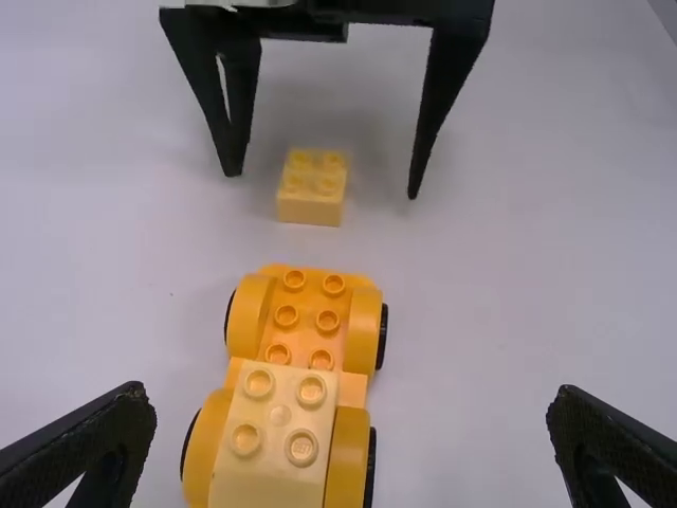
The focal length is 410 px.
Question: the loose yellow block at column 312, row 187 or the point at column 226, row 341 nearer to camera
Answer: The point at column 226, row 341

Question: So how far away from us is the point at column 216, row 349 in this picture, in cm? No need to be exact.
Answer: About 17 cm

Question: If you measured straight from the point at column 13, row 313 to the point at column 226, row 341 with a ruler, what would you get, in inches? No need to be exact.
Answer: About 4 in

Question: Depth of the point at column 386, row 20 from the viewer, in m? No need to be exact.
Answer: About 0.17 m

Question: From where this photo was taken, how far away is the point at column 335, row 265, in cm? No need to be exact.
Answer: About 20 cm

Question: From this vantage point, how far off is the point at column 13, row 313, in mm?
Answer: About 180 mm

